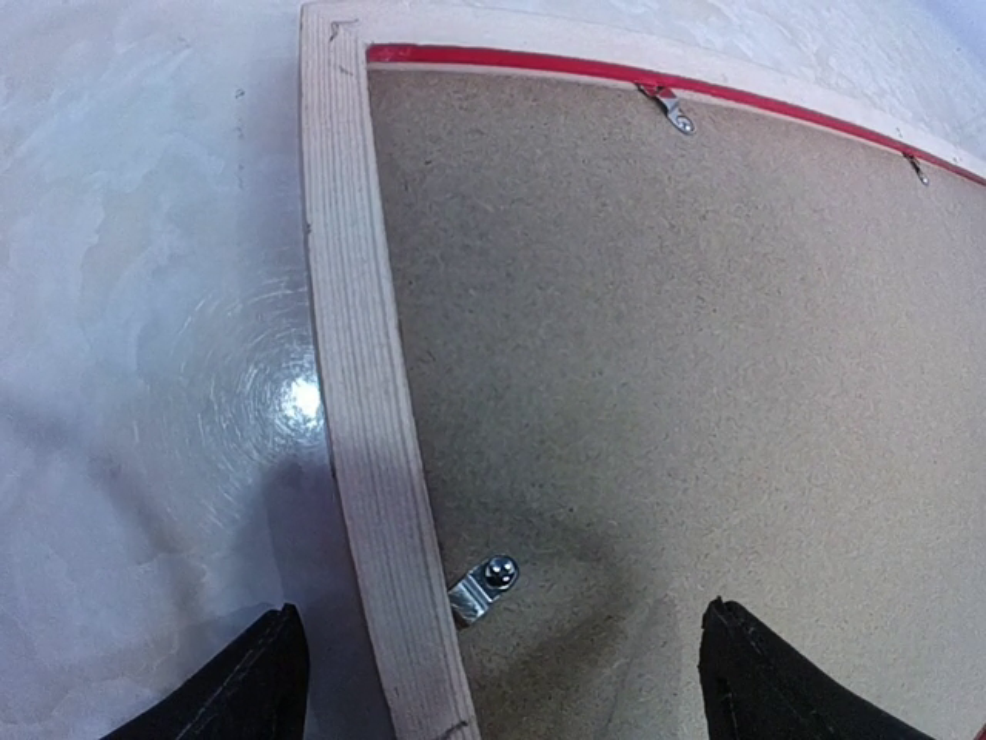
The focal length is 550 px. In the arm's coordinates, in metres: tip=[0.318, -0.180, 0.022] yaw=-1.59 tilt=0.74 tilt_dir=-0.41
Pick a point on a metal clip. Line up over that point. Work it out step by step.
Metal clip: at (495, 577)
Going straight down, the gripper lands at: (491, 633)
Error right in the picture ≈ 0.001 m
Error up in the picture ≈ 0.012 m
Picture right, in the arm's axes = (cos(yaw), sin(yaw)) = (cos(-1.59), sin(-1.59)) = (-0.019, -1.000)
Picture up, in the arm's axes = (-sin(yaw), cos(yaw)) = (1.000, -0.019)
Move = error right * picture right + error up * picture up = 0.001 * (-0.019, -1.000) + 0.012 * (1.000, -0.019) = (0.012, -0.001) m
Target = tip + move = (0.318, -0.180) + (0.012, -0.001) = (0.330, -0.181) m
Distance to move = sqrt(0.012^2 + (-0.001)^2) = 0.012 m
Lined up before moving (within 0.02 m)? 0.012 < 0.02, so yes
